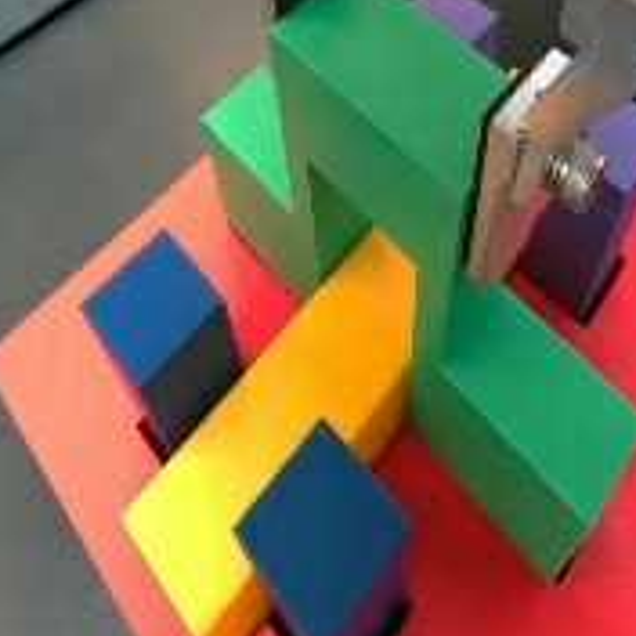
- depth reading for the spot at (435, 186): 12 cm.
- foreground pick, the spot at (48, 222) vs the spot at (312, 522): The spot at (312, 522).
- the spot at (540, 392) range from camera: 16 cm.
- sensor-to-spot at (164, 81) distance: 37 cm.
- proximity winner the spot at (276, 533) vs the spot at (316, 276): The spot at (276, 533).
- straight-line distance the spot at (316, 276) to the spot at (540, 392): 8 cm.
